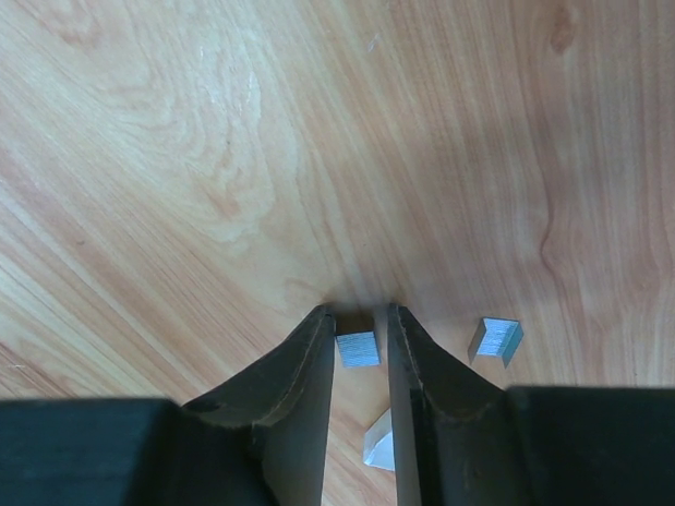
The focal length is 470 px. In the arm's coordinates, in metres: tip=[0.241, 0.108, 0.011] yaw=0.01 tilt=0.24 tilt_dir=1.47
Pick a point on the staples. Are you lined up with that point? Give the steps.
Staples: at (358, 350)
Going straight down, the gripper lands at: (341, 313)
Gap right in the picture ≈ 0.005 m
Gap up in the picture ≈ -0.015 m
Picture right, in the arm's axes = (cos(yaw), sin(yaw)) = (cos(0.01), sin(0.01)) = (1.000, 0.010)
Picture up, in the arm's axes = (-sin(yaw), cos(yaw)) = (-0.010, 1.000)
Move = gap right × picture right + gap up × picture up = 0.005 × (1.000, 0.010) + (-0.015) × (-0.010, 1.000) = (0.005, -0.015) m
New position = tip + move = (0.241, 0.108) + (0.005, -0.015) = (0.246, 0.093) m
Distance to move = √(0.005² + (-0.015)²) = 0.016 m
Lined up (within 0.02 m)? 0.016 < 0.02, so yes
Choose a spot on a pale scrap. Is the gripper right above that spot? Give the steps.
Pale scrap: at (380, 447)
Going straight down, the gripper lands at: (341, 313)
Gap right in the picture ≈ 0.012 m
Gap up in the picture ≈ -0.063 m
Picture right, in the arm's axes = (cos(yaw), sin(yaw)) = (cos(0.01), sin(0.01)) = (1.000, 0.010)
Picture up, in the arm's axes = (-sin(yaw), cos(yaw)) = (-0.010, 1.000)
Move = gap right × picture right + gap up × picture up = 0.012 × (1.000, 0.010) + (-0.063) × (-0.010, 1.000) = (0.013, -0.063) m
New position = tip + move = (0.241, 0.108) + (0.013, -0.063) = (0.254, 0.045) m
Distance to move = √(0.013² + (-0.063)²) = 0.064 m
Lined up (within 0.02 m)? 0.064 ≥ 0.02, so no
